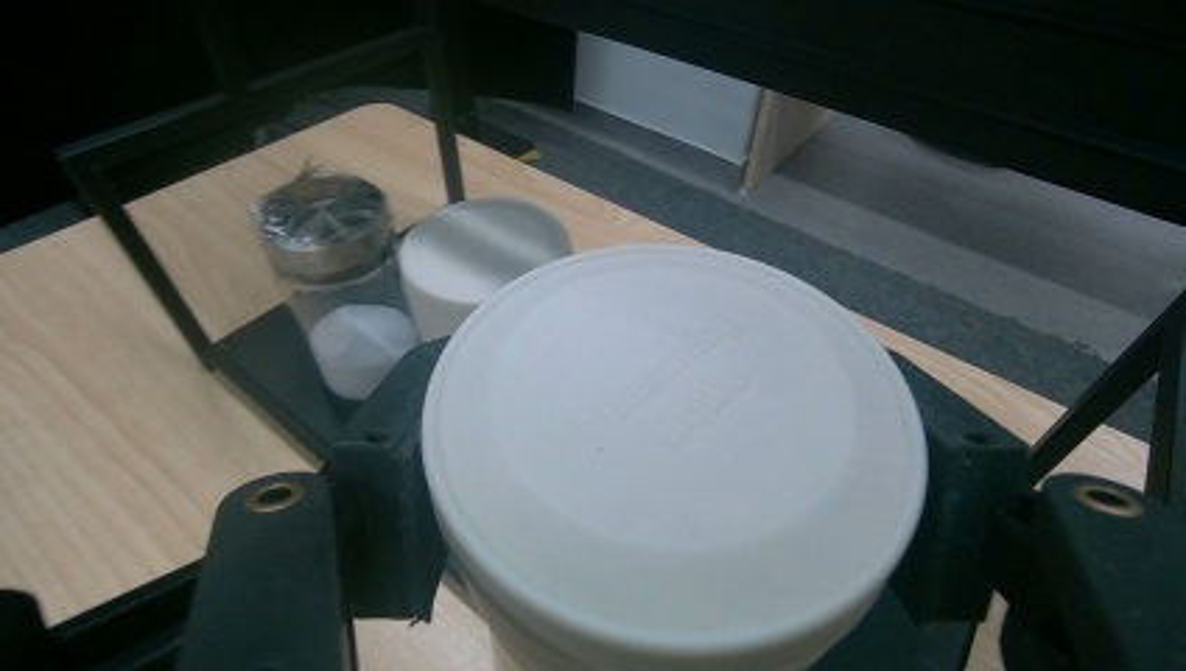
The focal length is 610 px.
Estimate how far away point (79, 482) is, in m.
0.332
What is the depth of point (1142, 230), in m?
1.677
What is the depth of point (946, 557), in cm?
7.3
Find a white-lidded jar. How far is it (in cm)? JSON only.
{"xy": [678, 448], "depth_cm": 7.0}
